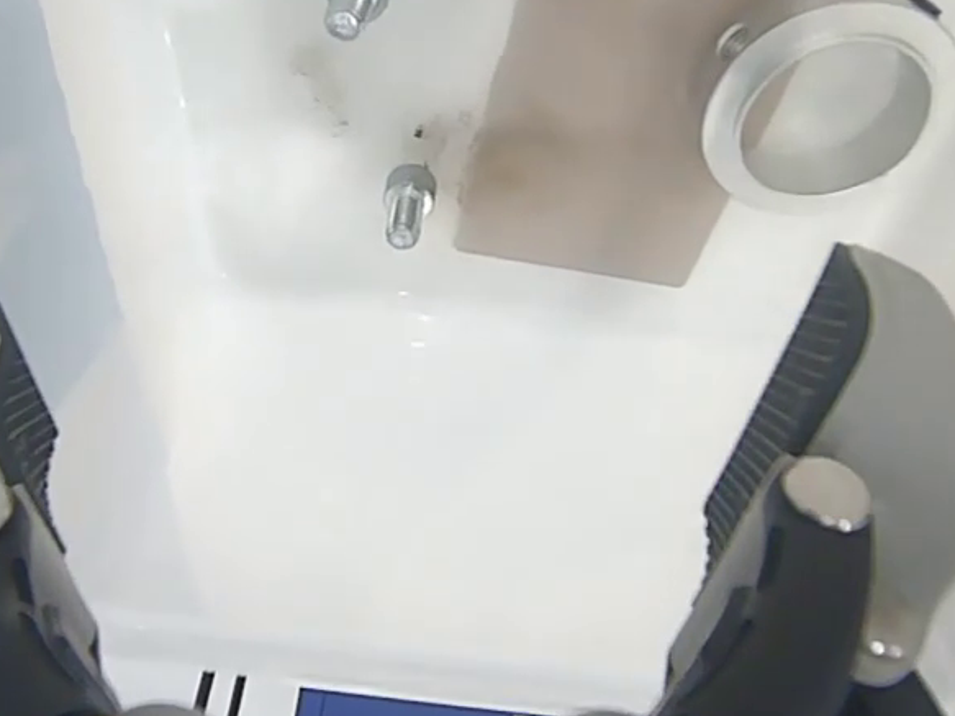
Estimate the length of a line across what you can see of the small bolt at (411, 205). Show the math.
Actual span ≈ 2.0 cm
Edges: (411, 164), (411, 246)
Apparent span = 246 - 164 = 82 px
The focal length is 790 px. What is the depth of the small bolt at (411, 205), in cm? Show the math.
Distance from the camera = focal length × actual span / apparent span = 790 × 2.0 / 82 = 19.3 cm
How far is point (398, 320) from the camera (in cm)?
22.3
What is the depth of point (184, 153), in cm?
19.0
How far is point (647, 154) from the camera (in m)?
0.180
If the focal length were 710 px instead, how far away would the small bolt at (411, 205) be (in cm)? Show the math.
Distance from the camera = focal length × actual span / apparent span = 710 × 2.0 / 82 = 17.3 cm
